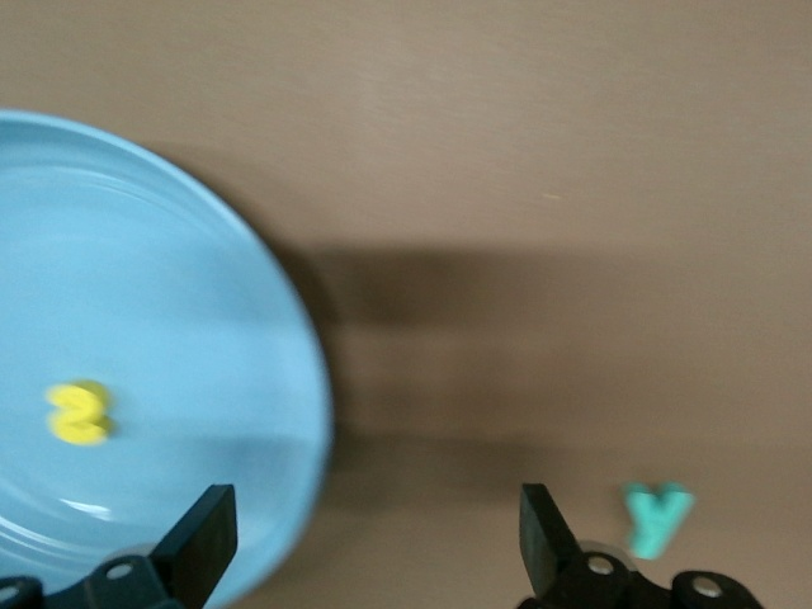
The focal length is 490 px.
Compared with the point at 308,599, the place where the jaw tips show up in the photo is higher.
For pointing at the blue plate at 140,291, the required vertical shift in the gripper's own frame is up.
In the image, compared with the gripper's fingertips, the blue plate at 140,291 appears higher.
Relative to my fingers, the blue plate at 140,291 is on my left.
